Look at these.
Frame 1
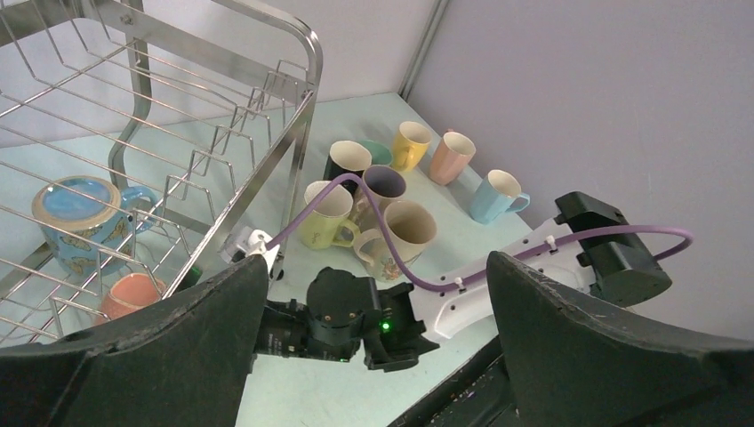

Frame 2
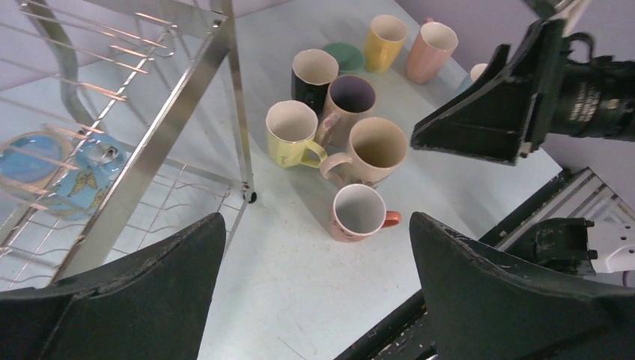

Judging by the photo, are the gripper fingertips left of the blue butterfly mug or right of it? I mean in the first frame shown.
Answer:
right
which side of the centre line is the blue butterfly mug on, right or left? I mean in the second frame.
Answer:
left
